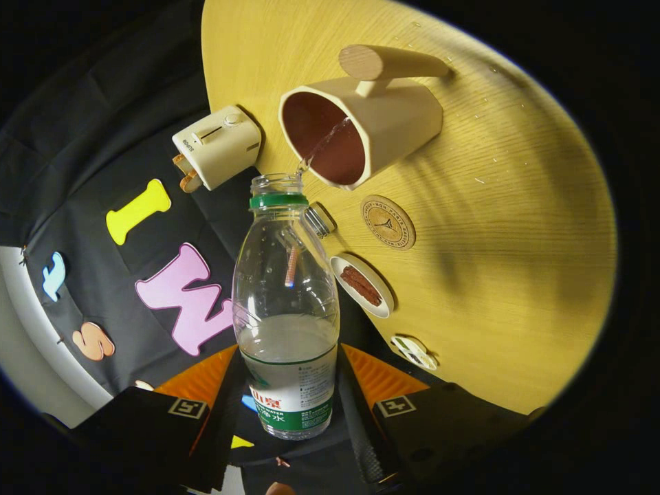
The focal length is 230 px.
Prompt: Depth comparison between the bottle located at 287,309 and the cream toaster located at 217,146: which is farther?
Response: the cream toaster

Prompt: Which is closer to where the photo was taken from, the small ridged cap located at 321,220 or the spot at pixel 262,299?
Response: the spot at pixel 262,299

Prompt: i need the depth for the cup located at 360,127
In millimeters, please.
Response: 98 millimetres

